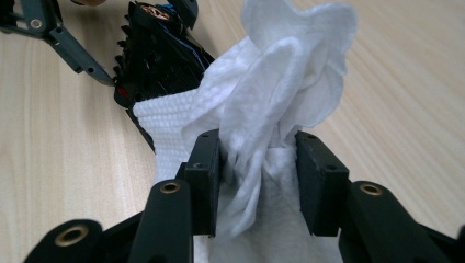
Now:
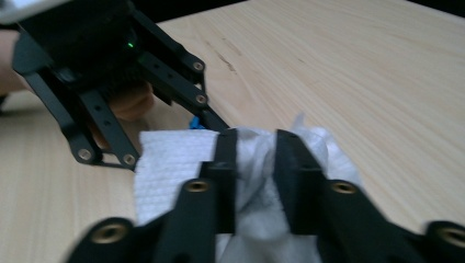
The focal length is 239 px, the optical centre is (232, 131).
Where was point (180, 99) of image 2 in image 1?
moved
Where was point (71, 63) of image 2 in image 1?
out of view
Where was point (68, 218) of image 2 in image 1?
[19, 97]
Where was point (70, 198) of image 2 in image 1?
[22, 82]
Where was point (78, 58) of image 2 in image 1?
out of view
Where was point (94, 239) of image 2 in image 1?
on the gripper
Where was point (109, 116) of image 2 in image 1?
moved
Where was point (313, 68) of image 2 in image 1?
out of view
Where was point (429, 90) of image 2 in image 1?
[384, 17]
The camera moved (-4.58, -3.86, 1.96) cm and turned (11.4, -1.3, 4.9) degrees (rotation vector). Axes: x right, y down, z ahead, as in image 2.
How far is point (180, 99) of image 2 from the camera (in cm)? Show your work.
Same point in image 1: it moved, so can't triangulate
Depth ≈ 15.8 cm
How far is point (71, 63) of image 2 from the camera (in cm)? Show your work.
Same point in image 1: out of view, so can't triangulate
Depth ≈ 13.4 cm
